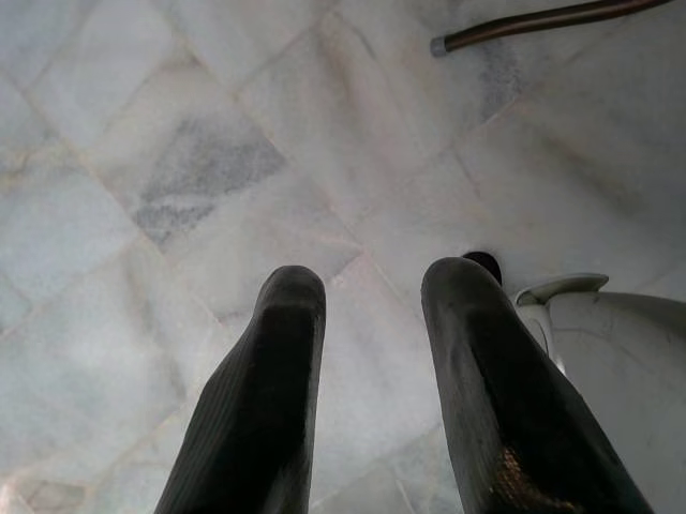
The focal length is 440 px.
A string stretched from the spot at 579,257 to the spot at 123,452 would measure 76.7cm.
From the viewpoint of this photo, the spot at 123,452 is 70.3cm away.
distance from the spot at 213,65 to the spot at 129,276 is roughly 35.8cm
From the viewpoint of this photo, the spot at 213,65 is 67.2cm away.
